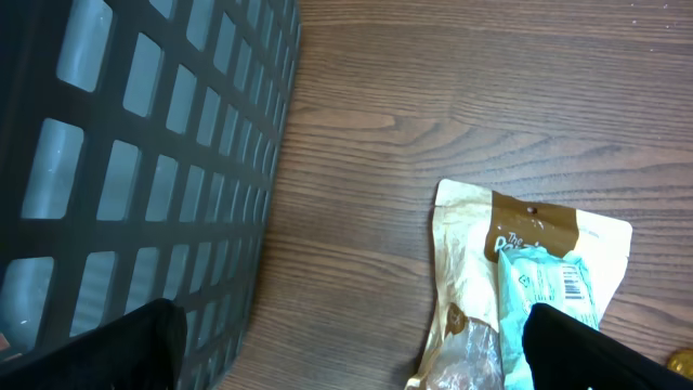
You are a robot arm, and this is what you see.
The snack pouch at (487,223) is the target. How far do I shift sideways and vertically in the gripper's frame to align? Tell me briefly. Move the gripper 0.109 m right and 0.067 m down.
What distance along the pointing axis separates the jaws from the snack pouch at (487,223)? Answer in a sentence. Only counting the approach direction, the snack pouch at (487,223) is forward of the fingertip plane by 0.165 m.
